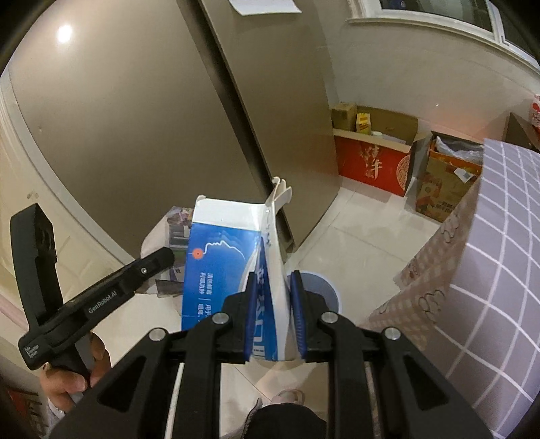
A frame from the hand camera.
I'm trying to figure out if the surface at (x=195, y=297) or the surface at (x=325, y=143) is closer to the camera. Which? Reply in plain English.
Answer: The surface at (x=195, y=297) sits closer.
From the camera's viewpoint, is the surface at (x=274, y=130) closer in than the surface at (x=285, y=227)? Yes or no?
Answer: yes
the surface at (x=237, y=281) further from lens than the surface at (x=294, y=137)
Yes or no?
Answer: no
